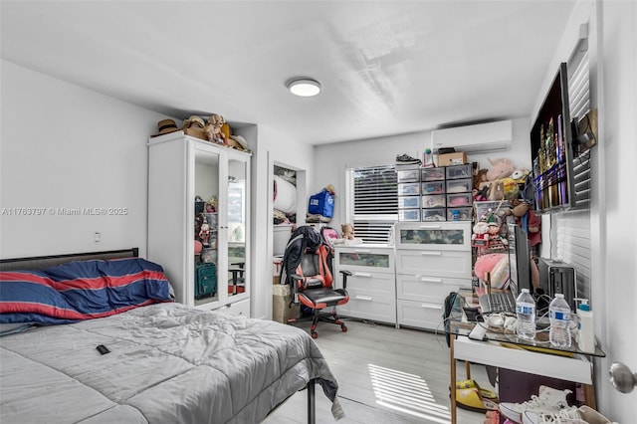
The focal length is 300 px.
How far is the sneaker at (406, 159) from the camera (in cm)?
401.2
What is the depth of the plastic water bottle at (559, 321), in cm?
135.6
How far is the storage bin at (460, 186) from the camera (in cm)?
372.3
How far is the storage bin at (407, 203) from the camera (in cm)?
404.7
